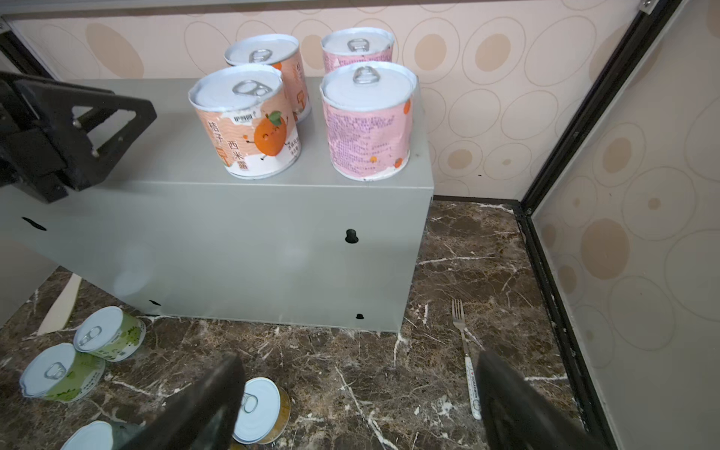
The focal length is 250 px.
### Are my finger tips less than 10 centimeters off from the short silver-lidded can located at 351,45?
no

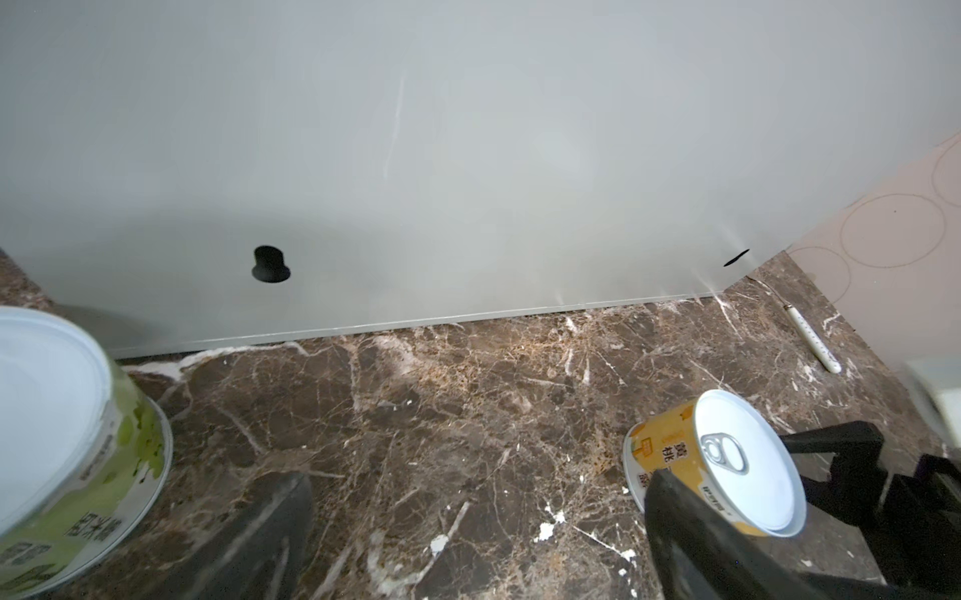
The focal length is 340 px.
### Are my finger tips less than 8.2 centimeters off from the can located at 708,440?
no

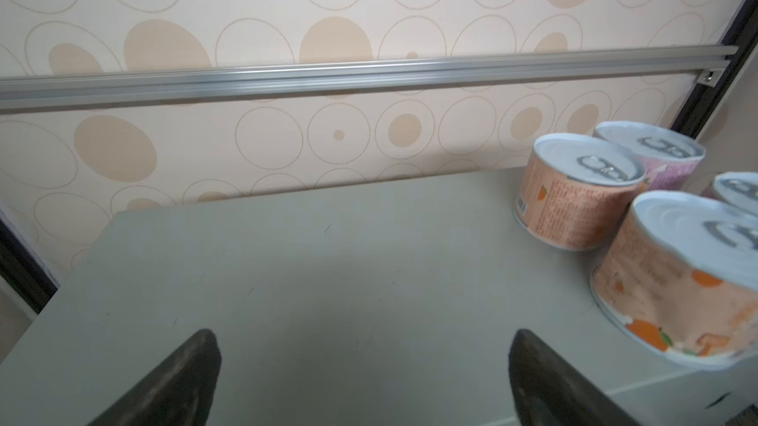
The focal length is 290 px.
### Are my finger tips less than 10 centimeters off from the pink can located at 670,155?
no

